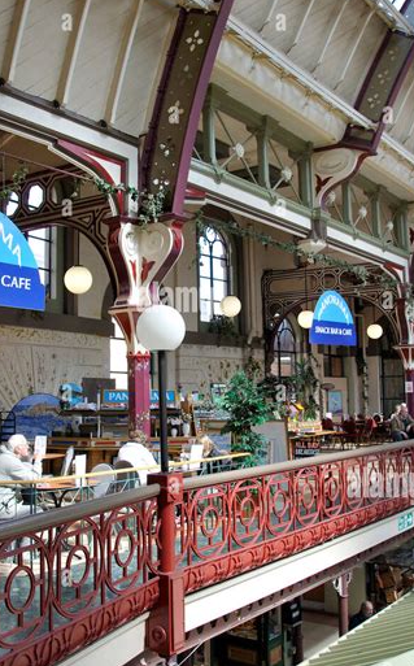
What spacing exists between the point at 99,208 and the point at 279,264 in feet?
44.6

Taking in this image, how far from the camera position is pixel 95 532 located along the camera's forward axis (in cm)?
470

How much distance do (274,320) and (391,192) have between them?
6354 millimetres

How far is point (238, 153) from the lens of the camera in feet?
35.0

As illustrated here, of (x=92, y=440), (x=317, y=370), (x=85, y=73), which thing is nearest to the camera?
(x=85, y=73)

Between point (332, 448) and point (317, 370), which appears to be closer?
point (332, 448)

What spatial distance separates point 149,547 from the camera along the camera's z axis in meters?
5.33

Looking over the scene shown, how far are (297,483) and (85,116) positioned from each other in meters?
4.89

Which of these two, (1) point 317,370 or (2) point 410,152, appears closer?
(2) point 410,152

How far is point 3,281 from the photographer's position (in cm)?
595

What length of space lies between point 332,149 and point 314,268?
8.15 meters

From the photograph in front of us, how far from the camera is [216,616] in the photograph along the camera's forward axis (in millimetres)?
6009

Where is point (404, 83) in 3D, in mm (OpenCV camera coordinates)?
(3992, -5054, 14472)

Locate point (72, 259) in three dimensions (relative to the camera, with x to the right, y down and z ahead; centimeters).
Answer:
(-303, -166, 1566)

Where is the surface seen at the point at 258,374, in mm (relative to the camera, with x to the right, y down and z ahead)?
(1572, 1264, 21498)

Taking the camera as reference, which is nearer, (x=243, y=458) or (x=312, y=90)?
(x=243, y=458)

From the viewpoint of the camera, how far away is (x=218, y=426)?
39.5ft

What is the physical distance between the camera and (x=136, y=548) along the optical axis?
5427mm

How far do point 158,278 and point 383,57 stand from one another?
22.2 ft

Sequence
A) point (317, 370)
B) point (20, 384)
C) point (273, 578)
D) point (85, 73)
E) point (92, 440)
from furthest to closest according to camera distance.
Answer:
point (317, 370) > point (20, 384) > point (92, 440) > point (85, 73) > point (273, 578)

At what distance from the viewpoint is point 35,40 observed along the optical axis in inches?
295

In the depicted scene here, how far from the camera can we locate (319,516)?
7819mm

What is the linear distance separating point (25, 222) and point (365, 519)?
7.08 meters
